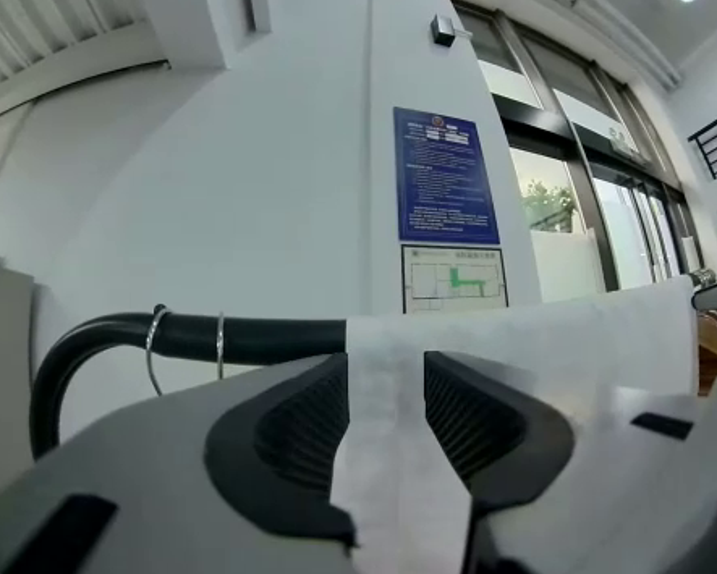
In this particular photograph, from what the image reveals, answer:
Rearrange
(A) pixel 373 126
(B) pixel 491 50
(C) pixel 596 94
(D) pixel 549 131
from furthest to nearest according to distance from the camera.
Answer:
(C) pixel 596 94 > (B) pixel 491 50 > (D) pixel 549 131 > (A) pixel 373 126

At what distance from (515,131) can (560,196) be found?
495 mm

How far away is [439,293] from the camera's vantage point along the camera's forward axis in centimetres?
57.3

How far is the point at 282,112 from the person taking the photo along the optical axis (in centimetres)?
60.2

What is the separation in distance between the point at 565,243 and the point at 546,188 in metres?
0.367

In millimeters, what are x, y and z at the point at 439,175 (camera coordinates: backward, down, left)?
(-609, -310, -225)

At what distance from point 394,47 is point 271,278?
0.976m

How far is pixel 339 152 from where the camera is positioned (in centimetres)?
60.0

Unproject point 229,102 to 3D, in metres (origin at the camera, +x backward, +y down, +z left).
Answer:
(-0.591, -0.551, 0.428)

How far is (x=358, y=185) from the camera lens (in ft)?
1.941

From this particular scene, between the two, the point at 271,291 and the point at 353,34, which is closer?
the point at 271,291

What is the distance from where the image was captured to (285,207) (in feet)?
1.876

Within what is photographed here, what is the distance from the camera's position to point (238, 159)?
57.6 cm

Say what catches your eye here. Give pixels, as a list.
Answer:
- rail (195, 338)

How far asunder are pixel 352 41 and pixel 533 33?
2.864 meters

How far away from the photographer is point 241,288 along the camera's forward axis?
0.544 meters

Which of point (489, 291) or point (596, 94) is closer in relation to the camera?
point (489, 291)

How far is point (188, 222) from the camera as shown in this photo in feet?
1.797
